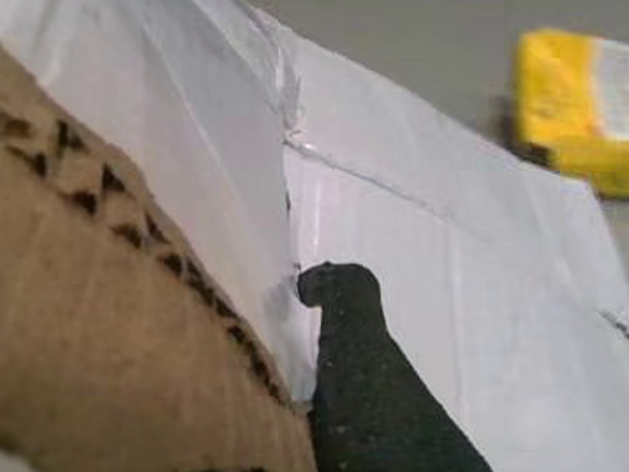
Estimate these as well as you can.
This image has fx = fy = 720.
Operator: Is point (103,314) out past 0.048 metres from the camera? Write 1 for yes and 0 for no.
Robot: 1
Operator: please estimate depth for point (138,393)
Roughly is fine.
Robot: Depth: 0.06 metres.
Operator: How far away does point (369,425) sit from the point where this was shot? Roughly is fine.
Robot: Looks like 0.07 metres.
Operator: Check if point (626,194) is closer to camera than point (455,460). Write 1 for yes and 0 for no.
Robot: 0
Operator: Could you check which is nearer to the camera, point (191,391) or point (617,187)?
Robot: The nearer one is point (191,391).
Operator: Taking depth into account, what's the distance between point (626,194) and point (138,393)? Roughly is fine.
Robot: roughly 0.30 metres
